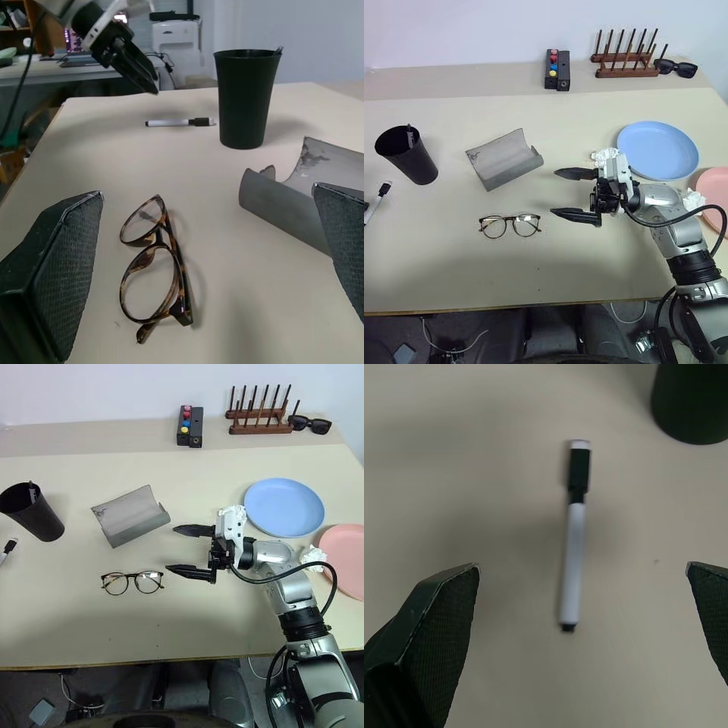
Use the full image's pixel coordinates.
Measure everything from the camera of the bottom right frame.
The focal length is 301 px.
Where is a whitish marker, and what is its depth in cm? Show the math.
Location: (573, 557)
Edge pixels: (568, 632), (581, 440)
Size in the image = sqrt((581 - 568)^2 + (632 - 440)^2) = 192 px
Real size ≈ 11.3 cm
Depth = focal length * real size / size in the image = 301 * 11.3 / 192 = 17.7 cm
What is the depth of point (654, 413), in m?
0.184
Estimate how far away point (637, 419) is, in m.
0.187
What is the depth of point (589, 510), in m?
0.175
